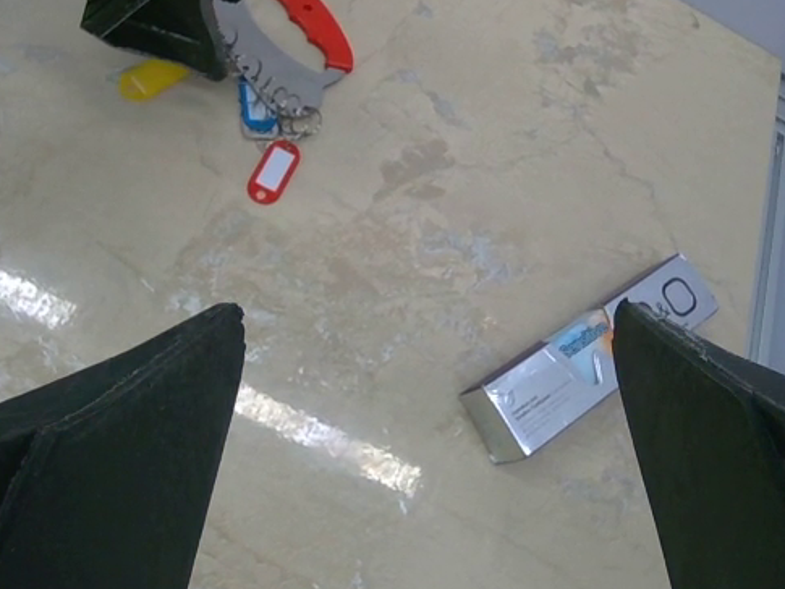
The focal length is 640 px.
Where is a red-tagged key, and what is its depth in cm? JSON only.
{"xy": [280, 159], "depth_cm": 42.5}
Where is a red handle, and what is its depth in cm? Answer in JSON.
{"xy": [306, 8], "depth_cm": 47.8}
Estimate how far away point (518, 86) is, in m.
0.52
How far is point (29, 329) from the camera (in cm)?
34.4
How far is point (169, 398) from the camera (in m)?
0.11
